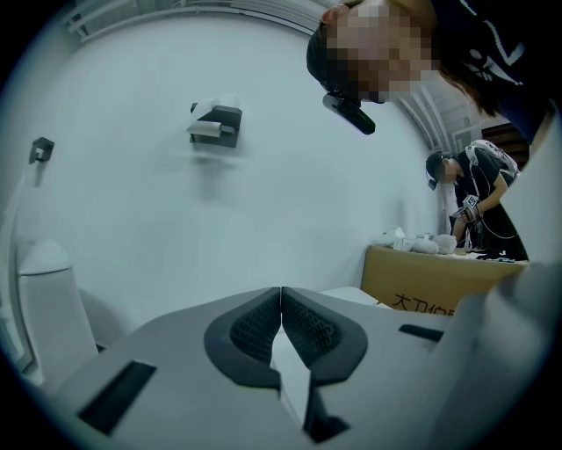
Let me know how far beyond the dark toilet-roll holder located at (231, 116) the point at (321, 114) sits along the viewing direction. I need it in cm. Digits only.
21

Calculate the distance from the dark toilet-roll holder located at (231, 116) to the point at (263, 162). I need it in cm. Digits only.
20

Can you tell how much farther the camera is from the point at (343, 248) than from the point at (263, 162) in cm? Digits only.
14

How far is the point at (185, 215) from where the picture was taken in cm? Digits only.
40

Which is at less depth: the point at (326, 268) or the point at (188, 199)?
point at (188, 199)

